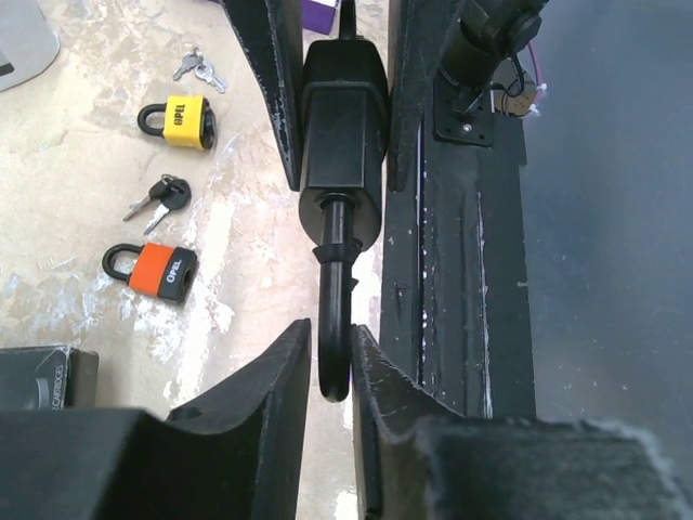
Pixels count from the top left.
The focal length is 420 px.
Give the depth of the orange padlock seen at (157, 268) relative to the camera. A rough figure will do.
344 mm.
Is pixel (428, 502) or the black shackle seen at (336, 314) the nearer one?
Pixel (428, 502).
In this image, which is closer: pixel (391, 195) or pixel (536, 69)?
Pixel (391, 195).
